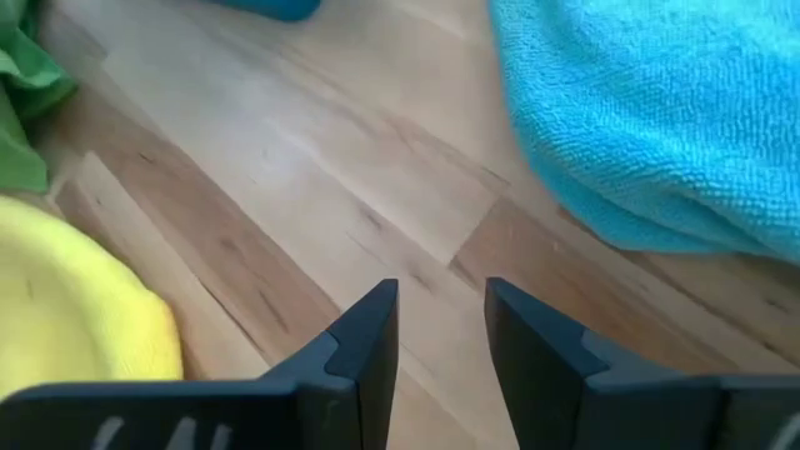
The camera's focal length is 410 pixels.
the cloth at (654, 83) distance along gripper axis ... 1.7 in
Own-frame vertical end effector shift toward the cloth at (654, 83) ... up
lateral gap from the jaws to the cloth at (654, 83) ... right: 2.8 in
